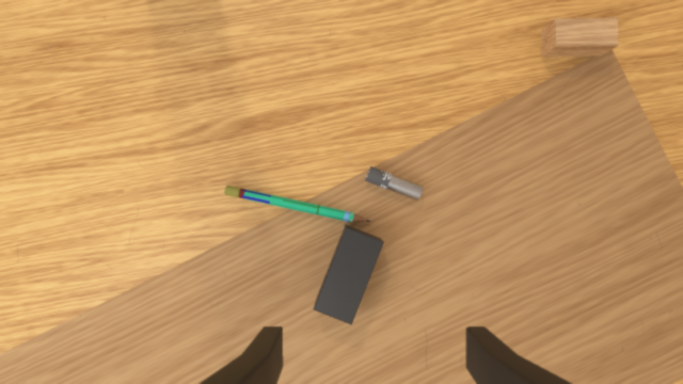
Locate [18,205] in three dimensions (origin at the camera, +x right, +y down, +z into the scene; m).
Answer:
(-0.295, 0.012, 0.387)

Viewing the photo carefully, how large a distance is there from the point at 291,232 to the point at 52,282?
0.223 m

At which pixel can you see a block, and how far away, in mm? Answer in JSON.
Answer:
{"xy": [348, 274], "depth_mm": 348}

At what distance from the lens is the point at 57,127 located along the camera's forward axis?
1.272ft

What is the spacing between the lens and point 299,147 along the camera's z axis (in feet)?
1.271

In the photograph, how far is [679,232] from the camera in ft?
1.262

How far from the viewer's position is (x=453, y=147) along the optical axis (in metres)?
0.385

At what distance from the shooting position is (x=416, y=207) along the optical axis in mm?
385

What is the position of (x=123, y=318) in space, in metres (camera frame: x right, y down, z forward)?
(-0.198, 0.115, 0.384)

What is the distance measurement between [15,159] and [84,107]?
3.12 inches

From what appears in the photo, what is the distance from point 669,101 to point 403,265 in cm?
28.5

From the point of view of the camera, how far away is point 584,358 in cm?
38.3

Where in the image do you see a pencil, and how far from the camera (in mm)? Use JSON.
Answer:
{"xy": [294, 204], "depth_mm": 377}

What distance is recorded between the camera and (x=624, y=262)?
38.4 cm

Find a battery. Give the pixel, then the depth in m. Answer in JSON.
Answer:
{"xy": [394, 184], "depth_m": 0.371}

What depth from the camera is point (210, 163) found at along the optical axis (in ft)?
1.271

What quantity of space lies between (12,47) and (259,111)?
235 millimetres
